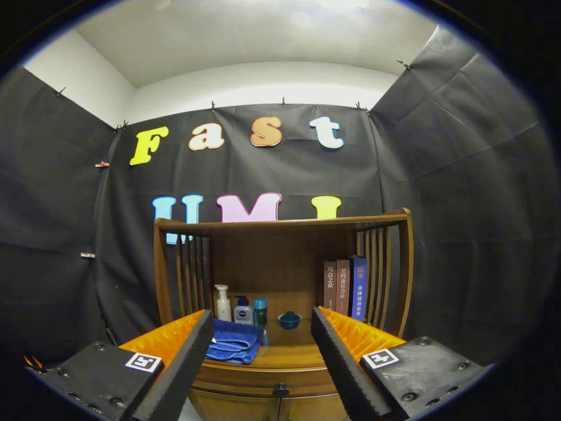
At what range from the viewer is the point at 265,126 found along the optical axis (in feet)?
5.55

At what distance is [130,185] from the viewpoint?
4.674 feet

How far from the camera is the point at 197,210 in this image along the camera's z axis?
4.630 ft

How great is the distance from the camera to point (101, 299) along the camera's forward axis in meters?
1.07

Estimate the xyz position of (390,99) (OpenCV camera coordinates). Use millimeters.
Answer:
(1029, -1167, 1456)

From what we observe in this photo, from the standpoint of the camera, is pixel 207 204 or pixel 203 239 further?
pixel 207 204

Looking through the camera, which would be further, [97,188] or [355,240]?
[97,188]

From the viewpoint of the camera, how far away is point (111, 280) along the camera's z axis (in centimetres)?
115.0

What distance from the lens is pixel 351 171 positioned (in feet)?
5.16

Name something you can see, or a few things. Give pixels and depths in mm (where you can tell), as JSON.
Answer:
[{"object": "countertop", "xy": [289, 354], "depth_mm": 477}, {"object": "wooden cabinet", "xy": [277, 285], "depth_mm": 759}, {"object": "small blue bowl", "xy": [289, 320], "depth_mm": 650}, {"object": "small dark knob", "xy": [280, 390]}, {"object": "folded blue towel", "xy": [233, 343], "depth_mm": 455}, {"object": "small blue bottle", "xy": [243, 311], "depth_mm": 666}]

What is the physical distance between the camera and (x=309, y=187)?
4.958 feet

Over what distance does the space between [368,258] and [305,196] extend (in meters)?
0.91

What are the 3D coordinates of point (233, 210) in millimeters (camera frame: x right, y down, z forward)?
(-324, -2, 1422)

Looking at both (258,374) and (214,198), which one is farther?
(214,198)

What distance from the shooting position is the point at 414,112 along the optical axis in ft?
3.90

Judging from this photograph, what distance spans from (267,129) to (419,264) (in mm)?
1670

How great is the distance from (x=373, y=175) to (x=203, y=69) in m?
2.74

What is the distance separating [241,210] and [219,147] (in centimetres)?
64.7
